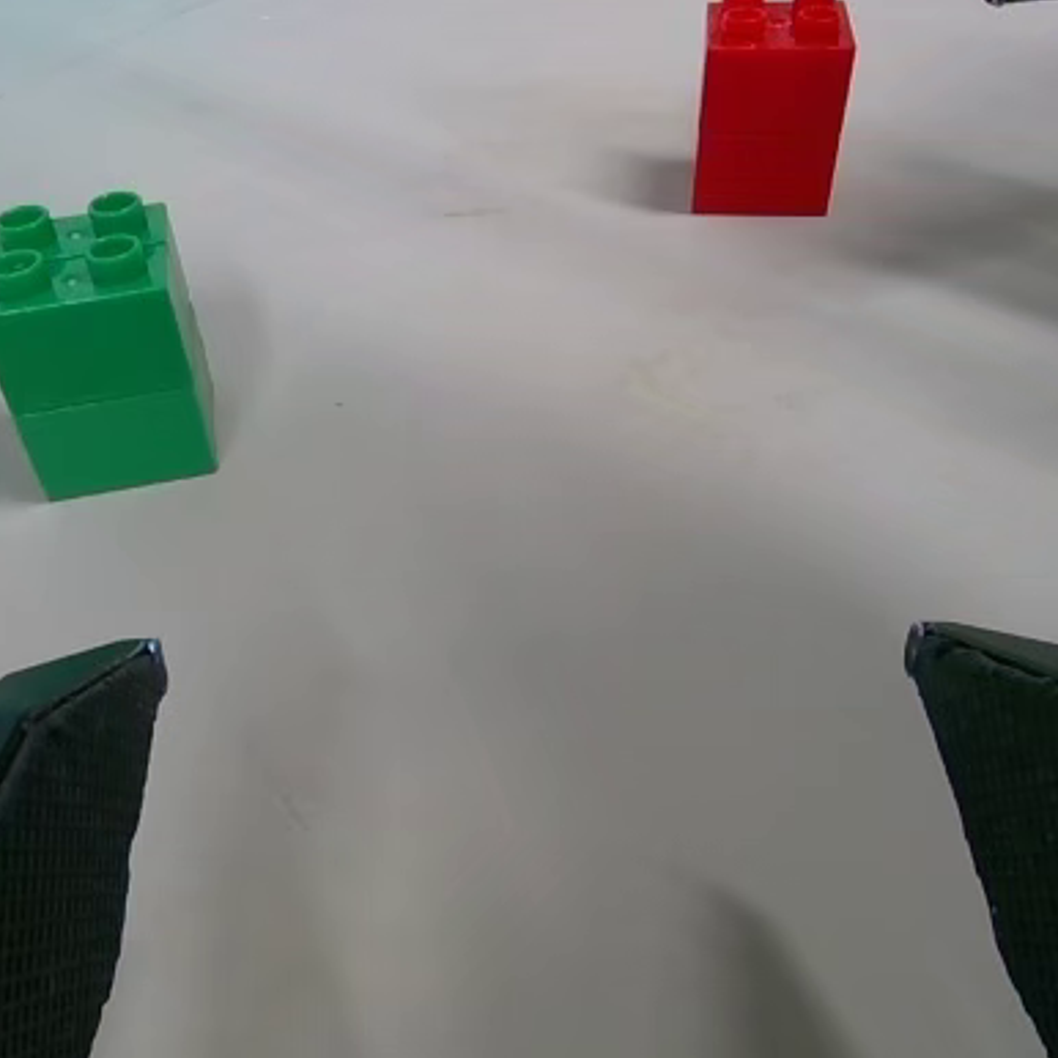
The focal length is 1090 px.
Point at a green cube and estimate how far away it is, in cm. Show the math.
Position in the image: (94, 341)
Edge pixels: (68, 217), (115, 489)
Size in the image = √((115 - 68)² + (489 - 217)²) = 276 px
Real size ≈ 4.7 cm
Depth = focal length · real size / size in the image = 1090 · 4.7 / 276 = 18.6 cm
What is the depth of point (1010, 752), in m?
0.086
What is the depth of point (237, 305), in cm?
23.9
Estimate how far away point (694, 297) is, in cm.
22.8
